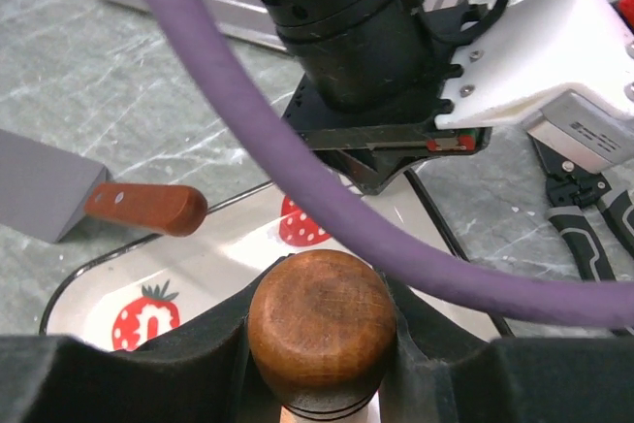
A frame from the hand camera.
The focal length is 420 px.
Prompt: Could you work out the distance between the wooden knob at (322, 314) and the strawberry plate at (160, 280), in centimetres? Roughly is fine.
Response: 24cm.

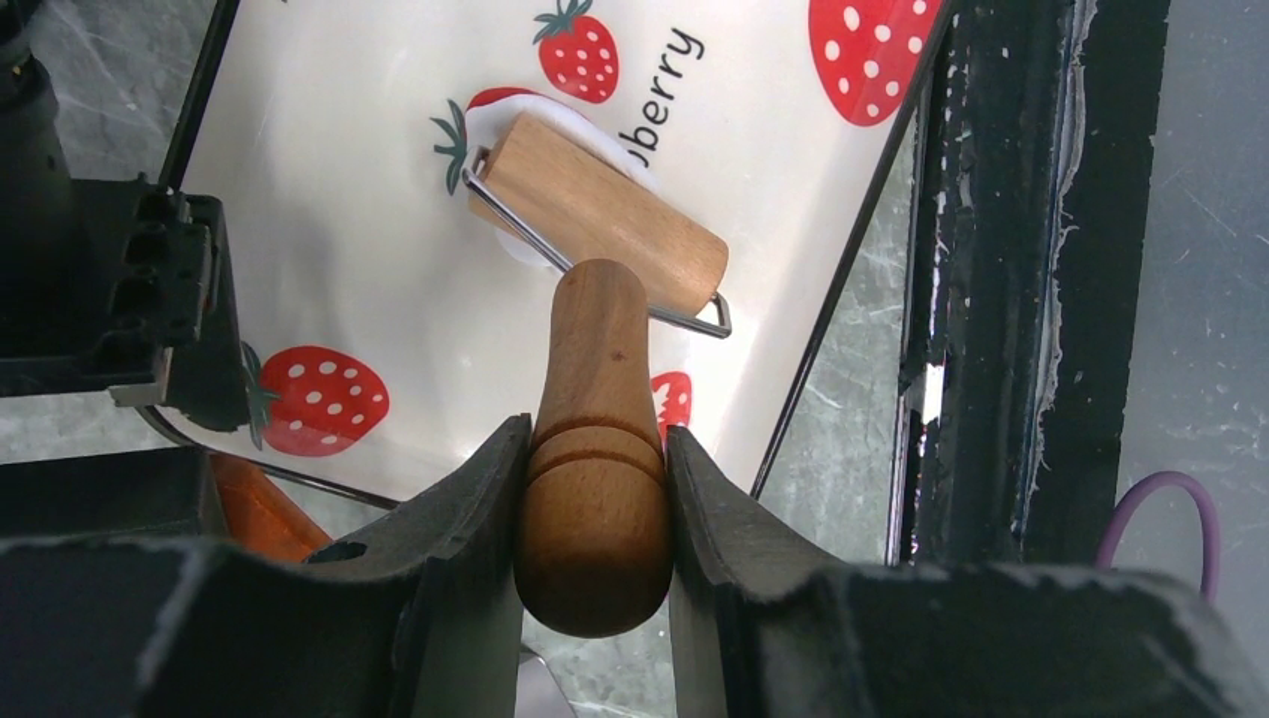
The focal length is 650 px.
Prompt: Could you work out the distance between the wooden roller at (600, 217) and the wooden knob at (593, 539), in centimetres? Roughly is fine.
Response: 17cm.

